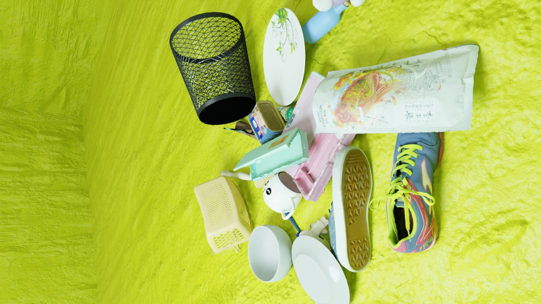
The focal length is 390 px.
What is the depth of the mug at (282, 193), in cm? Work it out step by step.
Edges: (267, 182), (297, 207)
True size across the view ~ 8.9 cm
Size in the image = sqrt((297 - 267)**2 + (207 - 182)**2) = 39 px
Distance from the camera = focal length * true size / size in the image = 390 * 8.9 / 39 = 89.0 cm
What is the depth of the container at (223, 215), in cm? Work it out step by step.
Edges: (217, 177), (237, 251)
True size across the view ~ 21.5 cm
Size in the image = sqrt((237 - 217)**2 + (251 - 177)**2) = 77 px
Distance from the camera = focal length * true size / size in the image = 390 * 21.5 / 77 = 108.9 cm
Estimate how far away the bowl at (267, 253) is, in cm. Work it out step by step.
Edges: (269, 224), (269, 282)
True size across the view ~ 13.9 cm
Size in the image = 282 - 224 = 58 px
Distance from the camera = focal length * true size / size in the image = 390 * 13.9 / 58 = 93.5 cm
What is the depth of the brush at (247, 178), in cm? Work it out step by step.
Edges: (220, 174), (270, 179)
True size across the view ~ 14.0 cm
Size in the image = sqrt((270 - 220)**2 + (179 - 174)**2) = 50 px
Distance from the camera = focal length * true size / size in the image = 390 * 14.0 / 50 = 109.2 cm
